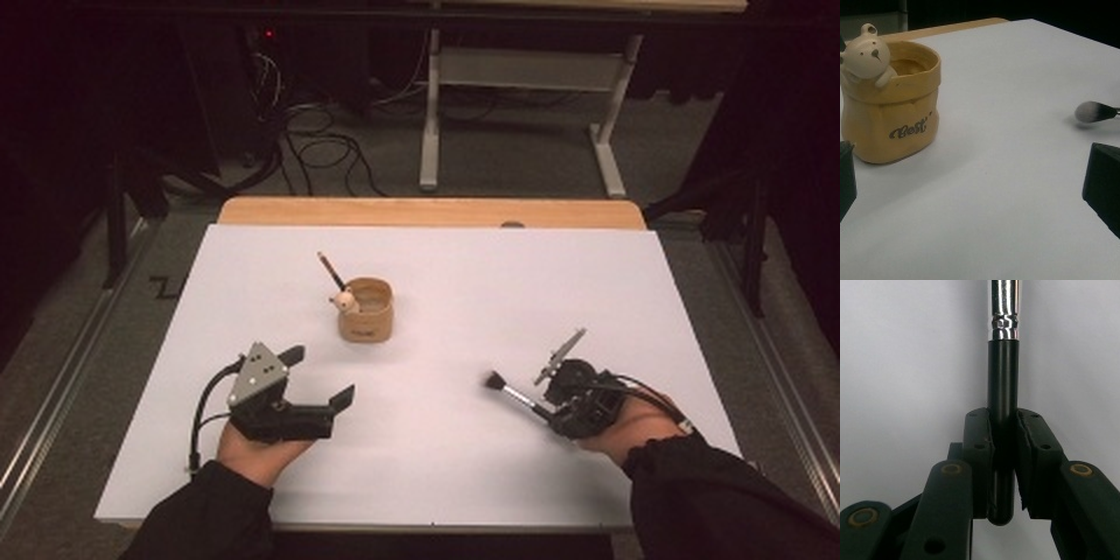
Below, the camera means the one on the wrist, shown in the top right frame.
narrower than 4.3 cm, the pot at (890,107)?
A. No
B. Yes

A

Estimate how far from the lens the pot at (890,107) is.
A. 8.6 cm
B. 17.9 cm

B

